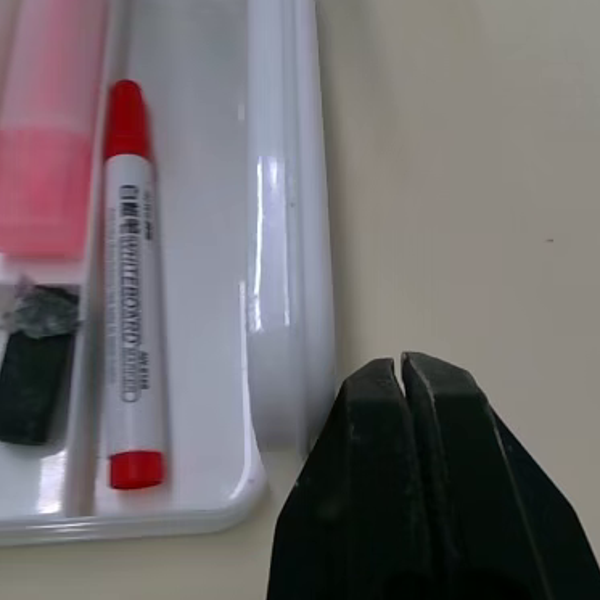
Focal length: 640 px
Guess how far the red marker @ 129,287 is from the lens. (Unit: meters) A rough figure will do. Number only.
0.17

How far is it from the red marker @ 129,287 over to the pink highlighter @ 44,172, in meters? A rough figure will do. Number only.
0.04

